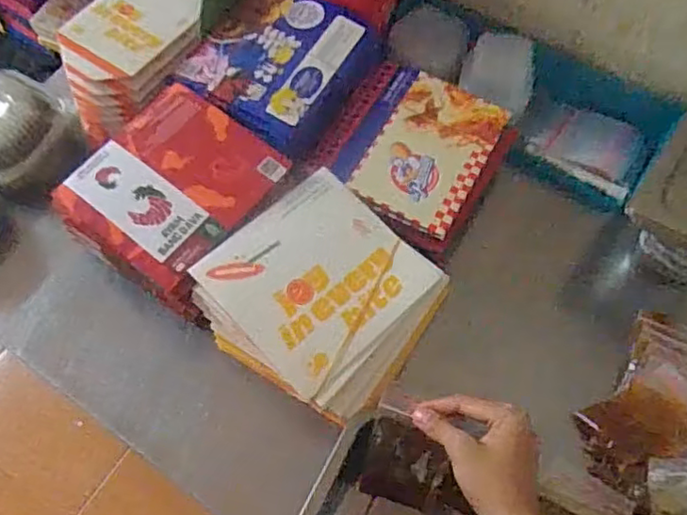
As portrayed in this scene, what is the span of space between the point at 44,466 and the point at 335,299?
1107mm

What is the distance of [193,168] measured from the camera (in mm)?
614

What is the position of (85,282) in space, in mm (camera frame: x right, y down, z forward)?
(-275, 27, 660)

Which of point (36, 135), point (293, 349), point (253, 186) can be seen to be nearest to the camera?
point (293, 349)

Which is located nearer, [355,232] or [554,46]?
[355,232]

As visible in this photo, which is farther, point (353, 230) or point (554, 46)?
point (554, 46)

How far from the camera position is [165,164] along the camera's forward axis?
611mm

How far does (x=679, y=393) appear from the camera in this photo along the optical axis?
1.938ft

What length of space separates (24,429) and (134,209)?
106.2 centimetres

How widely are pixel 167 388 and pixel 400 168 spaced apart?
0.32m

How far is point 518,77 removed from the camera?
727mm

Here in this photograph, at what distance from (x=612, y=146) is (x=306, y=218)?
351mm

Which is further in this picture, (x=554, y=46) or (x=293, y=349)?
(x=554, y=46)

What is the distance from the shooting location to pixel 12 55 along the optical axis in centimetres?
169.2

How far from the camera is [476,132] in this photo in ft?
2.22

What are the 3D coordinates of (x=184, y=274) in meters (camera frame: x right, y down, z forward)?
(-0.146, 0.016, 0.572)

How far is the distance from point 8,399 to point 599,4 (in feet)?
4.64

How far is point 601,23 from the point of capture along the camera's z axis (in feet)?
2.20

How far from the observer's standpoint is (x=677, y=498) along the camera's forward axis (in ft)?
1.80

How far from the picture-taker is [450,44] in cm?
75.4

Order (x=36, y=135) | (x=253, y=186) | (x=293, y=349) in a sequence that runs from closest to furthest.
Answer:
1. (x=293, y=349)
2. (x=253, y=186)
3. (x=36, y=135)

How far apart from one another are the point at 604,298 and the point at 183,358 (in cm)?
46.8

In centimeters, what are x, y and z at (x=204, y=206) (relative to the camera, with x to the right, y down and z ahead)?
(-13.2, -4.8, 59.6)
